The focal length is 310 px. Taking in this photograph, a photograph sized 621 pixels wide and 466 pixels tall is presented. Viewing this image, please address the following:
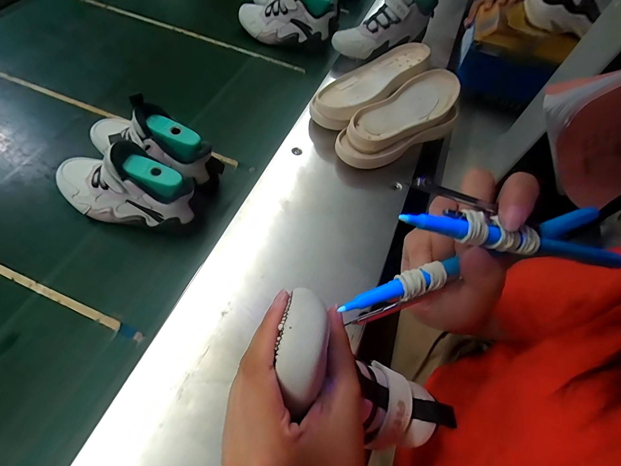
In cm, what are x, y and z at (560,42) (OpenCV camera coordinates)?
(43.9, -33.5, 54.9)

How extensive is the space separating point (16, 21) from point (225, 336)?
84.9cm

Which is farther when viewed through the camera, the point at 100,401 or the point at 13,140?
the point at 13,140

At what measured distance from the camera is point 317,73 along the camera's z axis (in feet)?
2.35

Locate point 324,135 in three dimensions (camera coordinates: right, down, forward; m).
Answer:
(0.026, -0.181, 0.581)

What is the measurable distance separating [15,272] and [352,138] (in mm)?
522

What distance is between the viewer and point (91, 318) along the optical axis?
16.08 inches

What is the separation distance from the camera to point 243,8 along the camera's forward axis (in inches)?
27.77

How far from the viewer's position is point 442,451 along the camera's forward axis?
0.969ft

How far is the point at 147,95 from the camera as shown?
1.962ft

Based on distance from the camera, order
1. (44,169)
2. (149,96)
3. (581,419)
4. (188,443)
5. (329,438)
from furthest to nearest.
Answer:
1. (149,96)
2. (44,169)
3. (188,443)
4. (581,419)
5. (329,438)

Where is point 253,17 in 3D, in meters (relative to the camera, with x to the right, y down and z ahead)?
(-0.128, -0.482, 0.699)

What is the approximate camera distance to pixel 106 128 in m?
0.49

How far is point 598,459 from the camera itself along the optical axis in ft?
0.64

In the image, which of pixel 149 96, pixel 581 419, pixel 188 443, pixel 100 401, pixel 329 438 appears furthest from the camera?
pixel 149 96

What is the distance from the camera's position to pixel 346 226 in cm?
47.9

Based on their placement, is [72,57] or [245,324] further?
[72,57]

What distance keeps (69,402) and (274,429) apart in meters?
0.35

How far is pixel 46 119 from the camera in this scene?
0.57 meters

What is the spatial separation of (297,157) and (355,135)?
0.10 m

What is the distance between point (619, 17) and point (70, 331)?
77.2 cm

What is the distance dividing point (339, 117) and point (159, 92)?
35.4 cm

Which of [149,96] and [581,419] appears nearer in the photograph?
[581,419]
